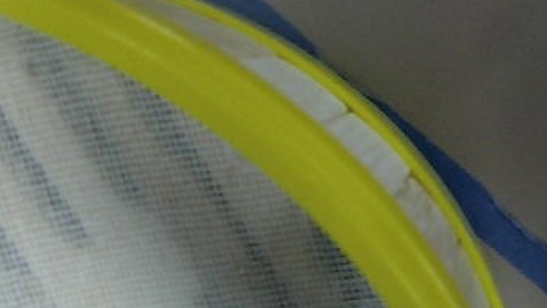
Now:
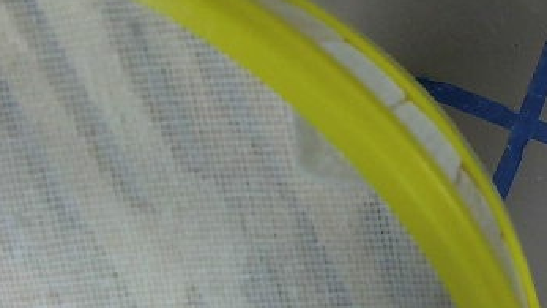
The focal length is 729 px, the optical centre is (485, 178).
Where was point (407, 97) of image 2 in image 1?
moved
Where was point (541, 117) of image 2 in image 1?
out of view
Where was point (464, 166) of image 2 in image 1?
moved
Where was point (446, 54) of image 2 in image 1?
out of view
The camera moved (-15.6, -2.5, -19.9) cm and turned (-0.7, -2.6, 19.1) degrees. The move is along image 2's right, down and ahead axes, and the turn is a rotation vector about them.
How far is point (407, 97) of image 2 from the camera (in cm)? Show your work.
Same point in image 1: it moved, so can't triangulate
Estimated depth ≈ 13.1 cm
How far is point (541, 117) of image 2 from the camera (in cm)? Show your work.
Same point in image 1: out of view, so can't triangulate
Estimated depth ≈ 35.5 cm
